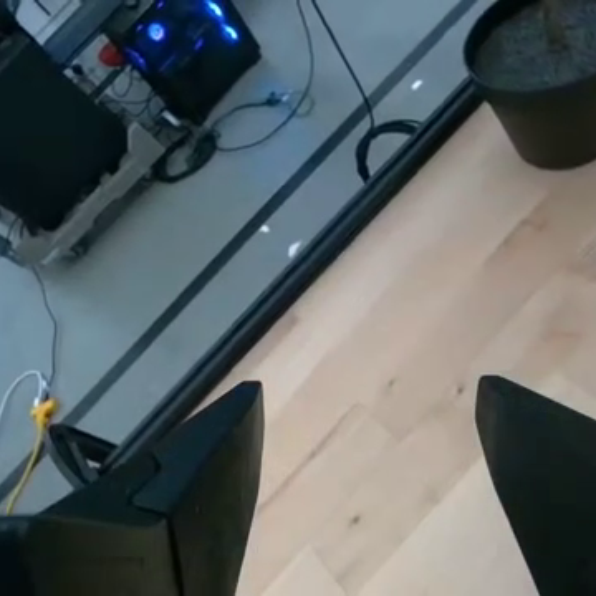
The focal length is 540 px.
The distance from the fingertips to the black pot at (563, 75) is 33.4 cm.
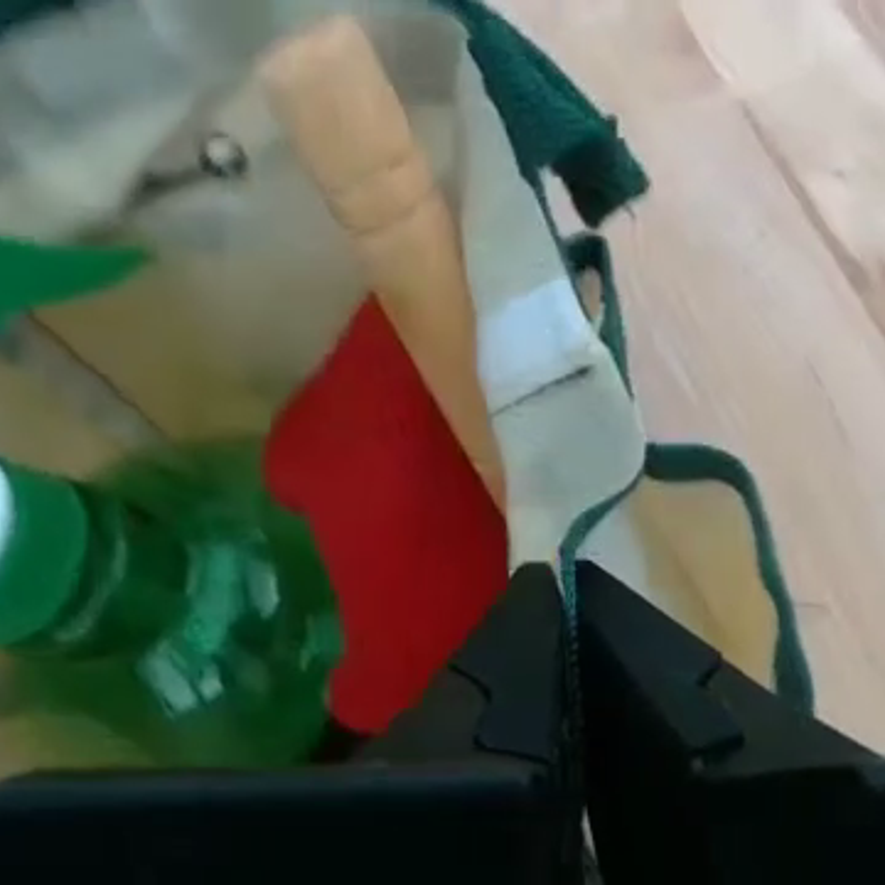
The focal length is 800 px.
The distance from the fingertips to the wooden handle at (382, 170) is 6.3 cm.
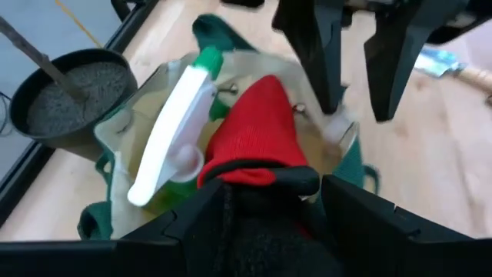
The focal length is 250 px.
The distance from the fingertips to the red-and-black glove at (257, 131) is 2.8 cm.
